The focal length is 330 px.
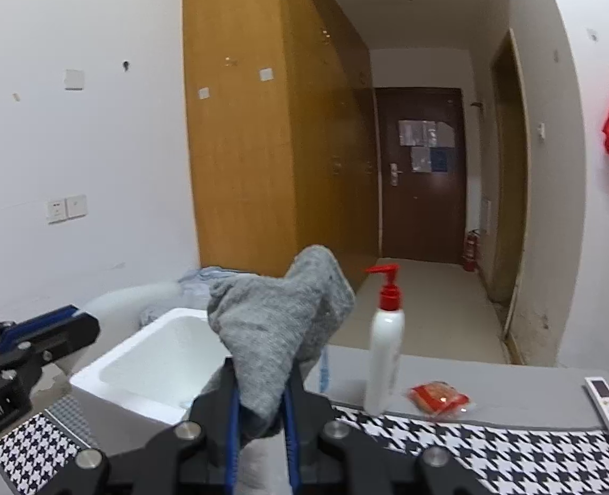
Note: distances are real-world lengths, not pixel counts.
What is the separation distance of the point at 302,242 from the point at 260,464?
142.4 cm

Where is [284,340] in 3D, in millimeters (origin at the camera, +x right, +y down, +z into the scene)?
(-6, 30, 103)

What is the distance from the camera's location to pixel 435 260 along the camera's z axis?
12.127 feet

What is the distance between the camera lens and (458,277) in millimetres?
3159

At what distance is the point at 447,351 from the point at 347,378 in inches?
65.21

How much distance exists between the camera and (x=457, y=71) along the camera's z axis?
3095mm

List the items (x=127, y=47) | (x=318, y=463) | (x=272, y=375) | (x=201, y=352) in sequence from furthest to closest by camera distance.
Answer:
(x=127, y=47), (x=201, y=352), (x=272, y=375), (x=318, y=463)

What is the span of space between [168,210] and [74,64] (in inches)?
33.57

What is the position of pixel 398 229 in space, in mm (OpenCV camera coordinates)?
(1119, -223, 3789)

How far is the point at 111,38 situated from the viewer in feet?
3.429

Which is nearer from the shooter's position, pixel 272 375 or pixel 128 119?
pixel 272 375

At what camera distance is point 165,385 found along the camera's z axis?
0.311 m

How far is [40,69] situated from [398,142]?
3.492 m

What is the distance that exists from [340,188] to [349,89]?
90.4cm

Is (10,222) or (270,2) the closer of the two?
(10,222)

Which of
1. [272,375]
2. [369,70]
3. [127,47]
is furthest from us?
[369,70]

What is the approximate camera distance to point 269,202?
151.9cm

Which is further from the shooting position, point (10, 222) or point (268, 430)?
point (10, 222)

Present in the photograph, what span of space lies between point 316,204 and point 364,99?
185.3 cm

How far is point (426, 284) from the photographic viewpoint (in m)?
2.988

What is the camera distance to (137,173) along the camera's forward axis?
130.5 centimetres

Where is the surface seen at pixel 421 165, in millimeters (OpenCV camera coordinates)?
(1361, -957, 3525)

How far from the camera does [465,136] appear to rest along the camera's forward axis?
128.22 inches
